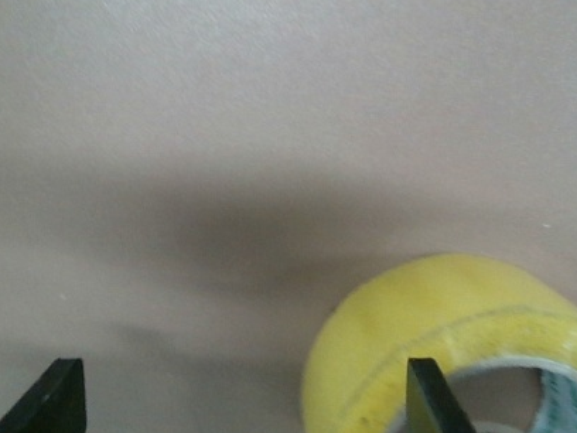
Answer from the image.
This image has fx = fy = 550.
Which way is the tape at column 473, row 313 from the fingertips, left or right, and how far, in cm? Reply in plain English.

To be in line with the tape at column 473, row 313, the fingertips should slide 6.3 cm to the right.

